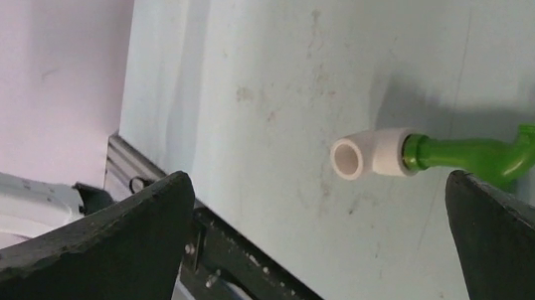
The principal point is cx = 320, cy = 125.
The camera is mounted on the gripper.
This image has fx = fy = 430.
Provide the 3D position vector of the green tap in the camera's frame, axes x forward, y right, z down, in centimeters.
(27.0, 11.4, 2.2)
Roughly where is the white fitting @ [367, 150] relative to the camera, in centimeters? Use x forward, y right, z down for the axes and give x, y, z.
(32.4, 3.6, 1.9)
